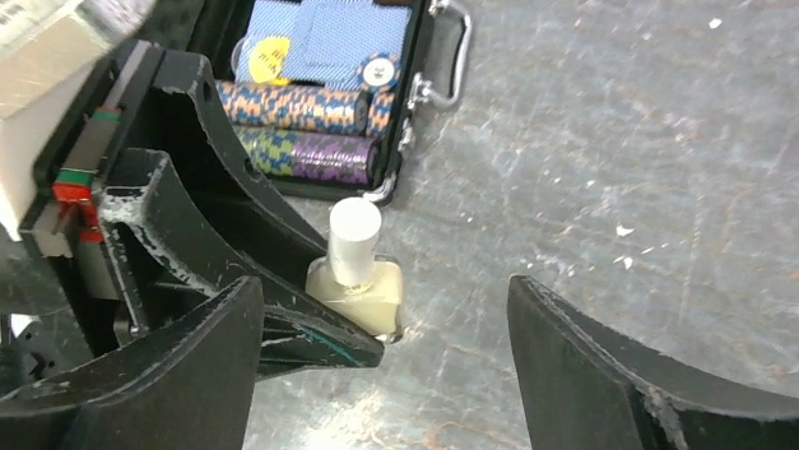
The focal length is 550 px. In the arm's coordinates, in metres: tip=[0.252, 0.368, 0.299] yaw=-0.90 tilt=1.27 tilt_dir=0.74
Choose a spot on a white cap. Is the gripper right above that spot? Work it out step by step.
White cap: pixel (356, 213)
Spot straight below the gripper: (473, 383)
Gap right in the image: about -0.012 m
Gap up in the image: about 0.026 m
Image right, in the arm's axes = (cos(yaw), sin(yaw)) = (cos(-0.90), sin(-0.90)) = (0.622, -0.783)
Image up, in the arm's axes = (-sin(yaw), cos(yaw)) = (0.783, 0.622)
Move = gap right * image right + gap up * image up = -0.012 * (0.622, -0.783) + 0.026 * (0.783, 0.622) = (0.013, 0.026) m
Target = tip + move = (0.252, 0.368) + (0.013, 0.026) = (0.265, 0.394) m
Length of the move = sqrt(0.013^2 + 0.026^2) = 0.029 m
Lined up (within 0.02 m)? 0.029 >= 0.02, so no
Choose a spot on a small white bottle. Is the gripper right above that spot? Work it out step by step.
Small white bottle: pixel (356, 279)
Spot straight below the gripper: (473, 383)
Gap right in the image: about -0.018 m
Gap up in the image: about 0.011 m
Image right, in the arm's axes = (cos(yaw), sin(yaw)) = (cos(-0.90), sin(-0.90)) = (0.622, -0.783)
Image up, in the arm's axes = (-sin(yaw), cos(yaw)) = (0.783, 0.622)
Move = gap right * image right + gap up * image up = -0.018 * (0.622, -0.783) + 0.011 * (0.783, 0.622) = (-0.003, 0.021) m
Target = tip + move = (0.252, 0.368) + (-0.003, 0.021) = (0.249, 0.389) m
Length of the move = sqrt((-0.003)^2 + 0.021^2) = 0.021 m
Lined up (within 0.02 m)? 0.021 >= 0.02, so no
